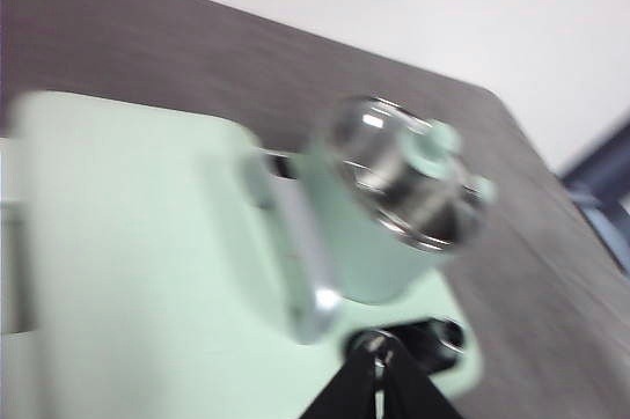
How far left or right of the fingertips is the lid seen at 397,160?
1.3 centimetres right, roughly.
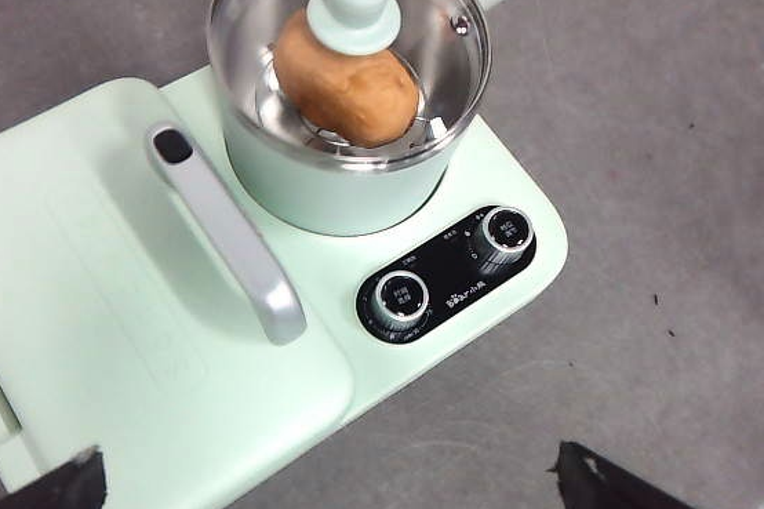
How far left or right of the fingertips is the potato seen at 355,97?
1.1 centimetres right, roughly.
